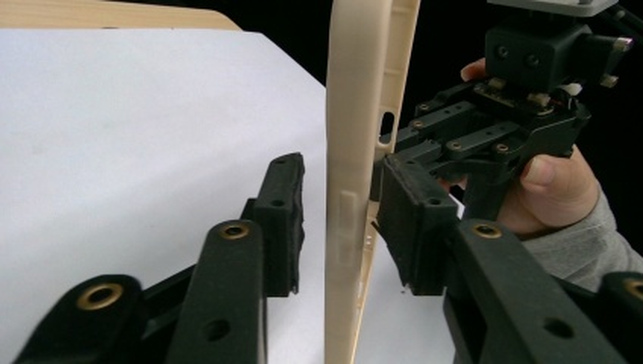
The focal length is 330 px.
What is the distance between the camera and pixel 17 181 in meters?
0.214

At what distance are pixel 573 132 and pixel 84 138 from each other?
339 millimetres

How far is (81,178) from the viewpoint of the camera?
0.237 m

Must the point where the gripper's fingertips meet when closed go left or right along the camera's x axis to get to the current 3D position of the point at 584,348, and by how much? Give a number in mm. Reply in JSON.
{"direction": "right", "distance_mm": 25}

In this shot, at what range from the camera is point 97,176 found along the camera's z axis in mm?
244

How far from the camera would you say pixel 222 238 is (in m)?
0.072

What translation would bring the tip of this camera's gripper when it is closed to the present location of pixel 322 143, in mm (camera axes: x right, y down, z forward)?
(-9, -54, 331)

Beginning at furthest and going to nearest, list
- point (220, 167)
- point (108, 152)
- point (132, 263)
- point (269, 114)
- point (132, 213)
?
point (269, 114), point (220, 167), point (108, 152), point (132, 213), point (132, 263)

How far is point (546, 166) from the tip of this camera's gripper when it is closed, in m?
0.129

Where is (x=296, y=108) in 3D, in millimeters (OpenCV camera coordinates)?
(-35, -105, 468)

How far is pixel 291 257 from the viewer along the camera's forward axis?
82mm

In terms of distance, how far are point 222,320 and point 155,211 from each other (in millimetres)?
227

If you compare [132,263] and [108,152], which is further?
[108,152]

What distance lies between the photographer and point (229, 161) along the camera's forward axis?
328mm

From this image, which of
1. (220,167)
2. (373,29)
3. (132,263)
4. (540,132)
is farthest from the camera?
(220,167)

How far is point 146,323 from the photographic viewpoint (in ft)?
0.202

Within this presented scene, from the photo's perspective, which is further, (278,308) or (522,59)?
(278,308)

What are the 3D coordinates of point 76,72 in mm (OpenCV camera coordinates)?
(-226, -102, 301)

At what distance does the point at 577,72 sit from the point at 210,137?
29.9 cm

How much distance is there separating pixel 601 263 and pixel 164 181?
0.337 metres

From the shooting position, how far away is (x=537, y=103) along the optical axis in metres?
0.184

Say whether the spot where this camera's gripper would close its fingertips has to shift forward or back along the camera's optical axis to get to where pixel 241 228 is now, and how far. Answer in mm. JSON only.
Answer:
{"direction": "back", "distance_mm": 35}

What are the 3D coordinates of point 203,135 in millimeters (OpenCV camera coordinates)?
(-119, -47, 334)

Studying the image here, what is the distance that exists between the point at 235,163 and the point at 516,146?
24.8 cm

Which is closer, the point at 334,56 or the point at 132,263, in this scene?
the point at 334,56

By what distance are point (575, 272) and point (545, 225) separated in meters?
0.043

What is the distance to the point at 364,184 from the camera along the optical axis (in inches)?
3.15
